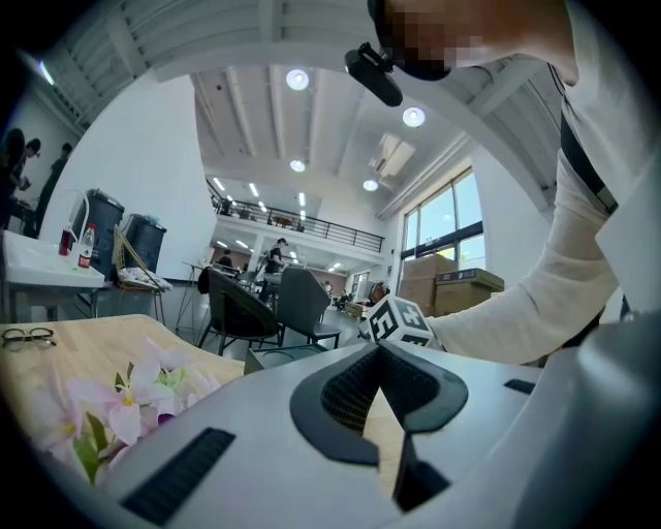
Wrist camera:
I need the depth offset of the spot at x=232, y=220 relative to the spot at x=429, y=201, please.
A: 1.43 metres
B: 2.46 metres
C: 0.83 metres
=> C
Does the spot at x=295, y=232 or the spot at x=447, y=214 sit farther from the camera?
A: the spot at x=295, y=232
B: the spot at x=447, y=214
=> A
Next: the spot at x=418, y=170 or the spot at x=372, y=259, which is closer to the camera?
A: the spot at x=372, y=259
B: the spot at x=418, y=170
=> B
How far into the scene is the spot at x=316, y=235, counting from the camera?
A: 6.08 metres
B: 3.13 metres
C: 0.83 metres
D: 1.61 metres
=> A
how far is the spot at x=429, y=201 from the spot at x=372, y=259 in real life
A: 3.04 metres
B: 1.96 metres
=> A
